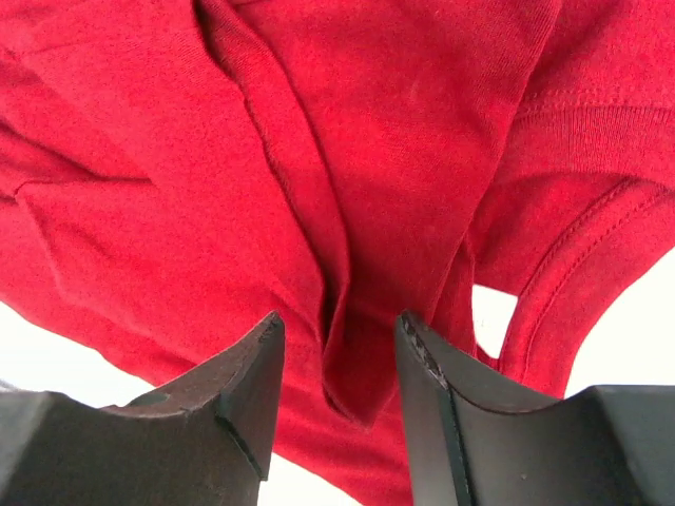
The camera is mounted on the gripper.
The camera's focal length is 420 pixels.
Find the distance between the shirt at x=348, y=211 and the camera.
14.9 centimeters

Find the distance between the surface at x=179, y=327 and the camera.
19.1 centimeters

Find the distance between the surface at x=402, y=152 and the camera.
13.4 centimeters

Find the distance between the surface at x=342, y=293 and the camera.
15.4 centimeters

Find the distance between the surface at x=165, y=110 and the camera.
15.9 centimeters

